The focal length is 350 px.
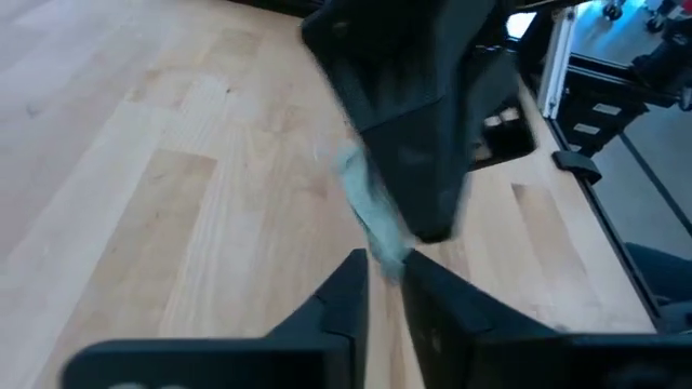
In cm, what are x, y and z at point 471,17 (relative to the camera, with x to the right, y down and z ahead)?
(3.9, -5.8, 11.1)

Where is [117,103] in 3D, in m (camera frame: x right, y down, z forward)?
(-0.199, -0.082, 0.299)

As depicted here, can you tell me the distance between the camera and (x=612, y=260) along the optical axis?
0.319 metres

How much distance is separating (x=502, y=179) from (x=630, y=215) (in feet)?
5.623

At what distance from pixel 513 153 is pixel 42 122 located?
1.105 ft

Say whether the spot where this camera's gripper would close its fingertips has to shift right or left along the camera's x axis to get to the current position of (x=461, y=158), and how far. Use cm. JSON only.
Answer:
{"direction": "right", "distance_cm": 2.4}

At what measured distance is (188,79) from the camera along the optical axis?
339mm

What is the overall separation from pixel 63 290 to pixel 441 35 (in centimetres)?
23.8

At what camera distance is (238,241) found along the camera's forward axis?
24.5 centimetres

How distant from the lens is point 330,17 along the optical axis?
11.5 centimetres

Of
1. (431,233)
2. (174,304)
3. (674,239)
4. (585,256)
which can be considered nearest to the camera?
(431,233)

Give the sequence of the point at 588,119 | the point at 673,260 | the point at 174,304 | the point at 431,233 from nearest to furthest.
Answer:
the point at 431,233 < the point at 174,304 < the point at 588,119 < the point at 673,260

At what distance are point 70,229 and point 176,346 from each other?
0.246m

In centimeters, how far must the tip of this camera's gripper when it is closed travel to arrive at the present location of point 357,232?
16.3

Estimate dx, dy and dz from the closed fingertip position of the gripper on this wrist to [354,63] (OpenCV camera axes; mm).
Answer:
(-8, -65, 8)

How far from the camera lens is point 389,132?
10.4 cm

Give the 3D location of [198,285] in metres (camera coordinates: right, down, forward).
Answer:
(-0.094, 0.055, 0.219)

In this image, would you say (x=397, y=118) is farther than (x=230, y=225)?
No

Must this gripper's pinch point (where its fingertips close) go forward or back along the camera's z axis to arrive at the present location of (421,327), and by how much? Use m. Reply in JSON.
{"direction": "back", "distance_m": 0.024}

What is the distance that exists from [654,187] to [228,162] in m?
2.274

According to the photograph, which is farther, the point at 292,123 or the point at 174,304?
the point at 292,123

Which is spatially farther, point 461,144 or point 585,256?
point 585,256

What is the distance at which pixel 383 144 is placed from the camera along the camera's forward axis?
0.105 metres

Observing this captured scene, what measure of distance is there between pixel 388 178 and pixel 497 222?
249 mm

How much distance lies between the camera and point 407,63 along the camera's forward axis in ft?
0.357

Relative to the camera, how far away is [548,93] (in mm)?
464

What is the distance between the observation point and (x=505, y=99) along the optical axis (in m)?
0.155
